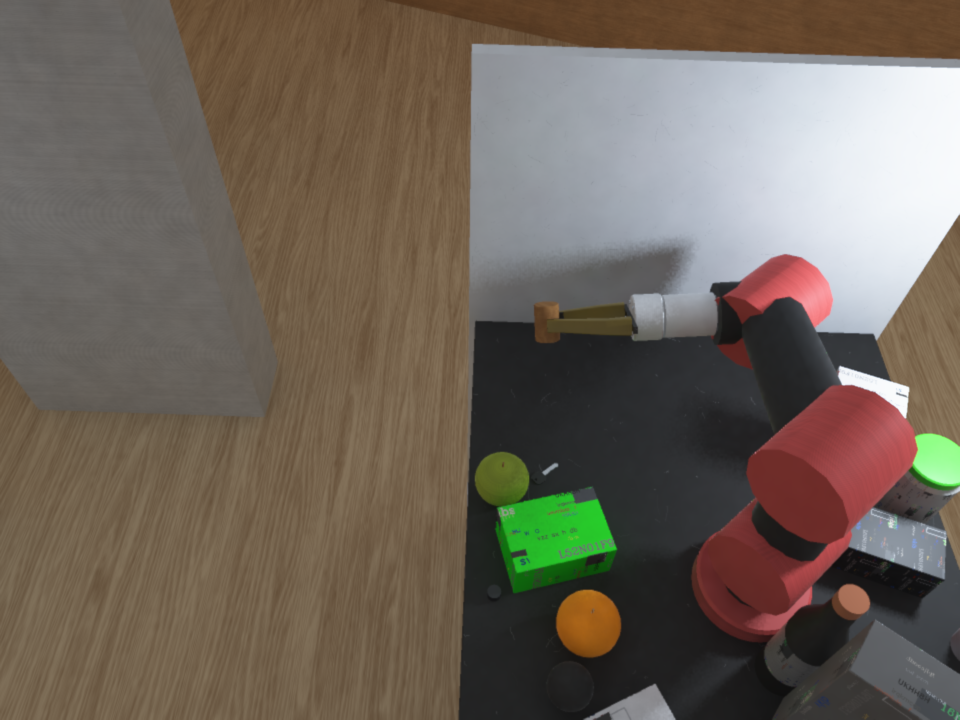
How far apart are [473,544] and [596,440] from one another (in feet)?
0.799

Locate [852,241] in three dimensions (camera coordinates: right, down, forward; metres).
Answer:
(0.535, -0.170, 1.135)

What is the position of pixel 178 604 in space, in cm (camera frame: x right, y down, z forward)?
(-67.7, 54.9, 177.4)

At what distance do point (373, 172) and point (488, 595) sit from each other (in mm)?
1990

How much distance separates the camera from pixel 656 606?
100.5 centimetres

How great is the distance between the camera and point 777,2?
9.243 feet

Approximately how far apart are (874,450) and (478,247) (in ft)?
2.033

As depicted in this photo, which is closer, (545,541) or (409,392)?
(545,541)

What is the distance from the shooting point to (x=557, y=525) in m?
1.001

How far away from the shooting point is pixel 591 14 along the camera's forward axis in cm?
311.4

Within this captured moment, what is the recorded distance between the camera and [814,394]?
81.1 centimetres

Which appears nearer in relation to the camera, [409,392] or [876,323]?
[876,323]

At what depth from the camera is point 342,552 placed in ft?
6.092

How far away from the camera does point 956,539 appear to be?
190.5cm

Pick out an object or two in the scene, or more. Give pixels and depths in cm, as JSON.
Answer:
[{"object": "box", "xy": [554, 539], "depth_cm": 98.9}, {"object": "bottle", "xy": [809, 640], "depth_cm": 83.0}]

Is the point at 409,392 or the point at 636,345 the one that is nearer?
the point at 636,345

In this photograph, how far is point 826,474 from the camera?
712 millimetres

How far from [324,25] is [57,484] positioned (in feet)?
7.219
